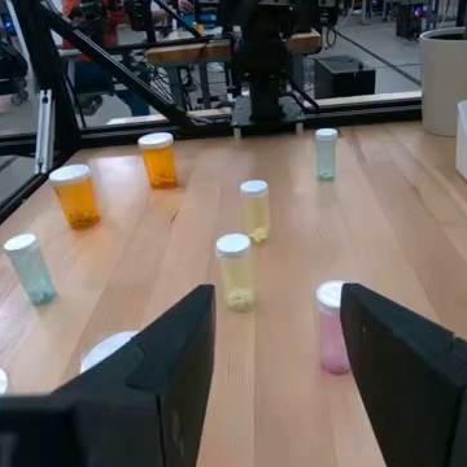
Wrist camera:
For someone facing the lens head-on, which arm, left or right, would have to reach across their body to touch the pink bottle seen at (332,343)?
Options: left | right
right
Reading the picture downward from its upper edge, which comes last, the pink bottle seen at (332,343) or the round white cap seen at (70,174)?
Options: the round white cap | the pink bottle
the pink bottle
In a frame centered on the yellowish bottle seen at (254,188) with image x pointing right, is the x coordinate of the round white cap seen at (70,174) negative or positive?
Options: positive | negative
negative
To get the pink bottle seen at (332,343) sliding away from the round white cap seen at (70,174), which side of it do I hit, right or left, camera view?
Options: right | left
left
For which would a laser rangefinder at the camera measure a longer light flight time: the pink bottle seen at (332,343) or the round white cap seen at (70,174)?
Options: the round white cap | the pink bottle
the round white cap
